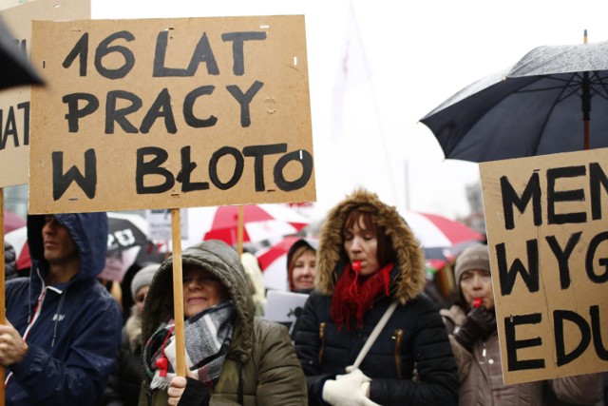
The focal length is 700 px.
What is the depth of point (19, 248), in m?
5.957
